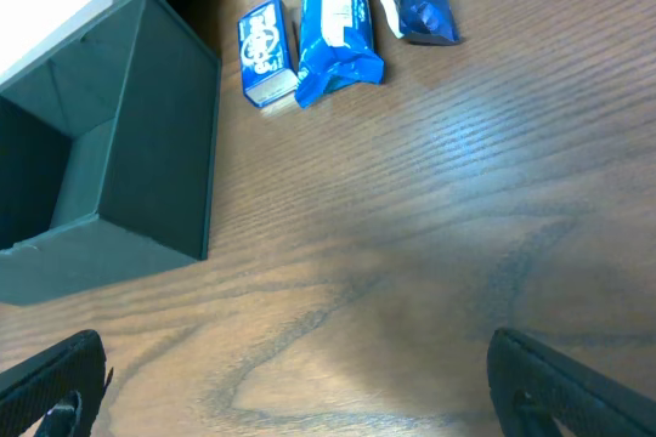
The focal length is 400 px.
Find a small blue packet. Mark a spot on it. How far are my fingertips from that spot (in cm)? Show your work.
Where the fingertips would meet: pixel (289, 361), depth ≈ 9.5 cm
Small blue packet: pixel (340, 62), depth ≈ 22.6 cm
Ahead = object depth − fingertip depth = 22.6 − 9.5 = 13.1 cm
Right of the fingertips ≈ 2.9 cm
Down from the fingertips ≈ -12.3 cm
Distance = √(ahead² + right² + down²) = √(13.1² + 2.9² + (-12.3)²) = 18.2 cm
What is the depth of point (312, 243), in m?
0.218
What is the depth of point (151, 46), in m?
0.247
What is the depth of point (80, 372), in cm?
8.8
